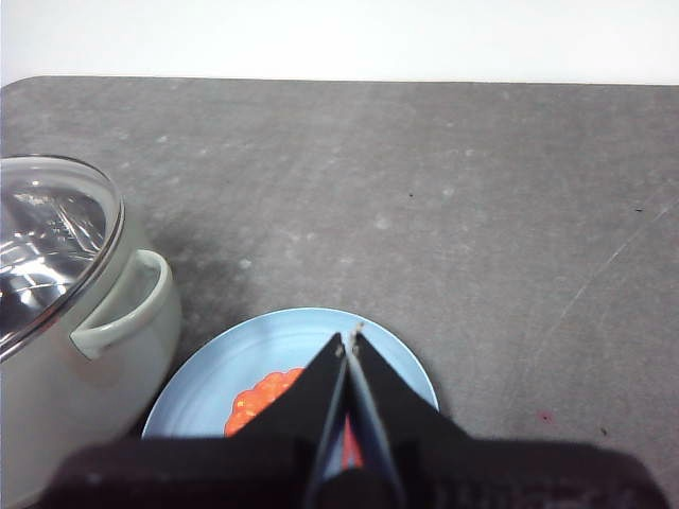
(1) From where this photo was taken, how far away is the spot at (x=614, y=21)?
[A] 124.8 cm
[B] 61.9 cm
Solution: B
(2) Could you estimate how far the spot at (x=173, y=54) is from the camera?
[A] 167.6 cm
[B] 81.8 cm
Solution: B
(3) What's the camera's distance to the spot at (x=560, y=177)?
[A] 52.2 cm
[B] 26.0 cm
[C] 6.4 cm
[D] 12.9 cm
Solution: A
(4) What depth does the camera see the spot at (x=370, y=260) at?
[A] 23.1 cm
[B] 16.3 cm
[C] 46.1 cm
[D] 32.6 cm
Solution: C
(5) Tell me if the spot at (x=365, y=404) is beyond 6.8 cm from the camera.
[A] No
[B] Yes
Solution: B
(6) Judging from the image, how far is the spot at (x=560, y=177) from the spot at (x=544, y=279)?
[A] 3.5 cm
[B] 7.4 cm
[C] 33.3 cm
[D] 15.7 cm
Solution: D
